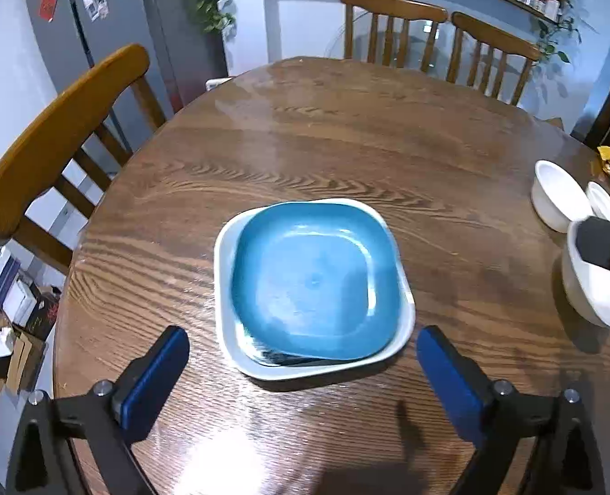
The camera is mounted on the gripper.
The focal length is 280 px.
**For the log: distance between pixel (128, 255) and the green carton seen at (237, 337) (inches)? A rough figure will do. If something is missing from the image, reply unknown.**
unknown

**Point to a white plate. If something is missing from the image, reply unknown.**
(403, 339)

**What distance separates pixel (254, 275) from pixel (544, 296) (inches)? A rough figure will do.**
12 inches.

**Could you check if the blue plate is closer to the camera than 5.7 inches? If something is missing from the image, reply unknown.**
No.

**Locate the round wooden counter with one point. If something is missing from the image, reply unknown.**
(350, 143)

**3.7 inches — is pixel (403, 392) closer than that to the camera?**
No.

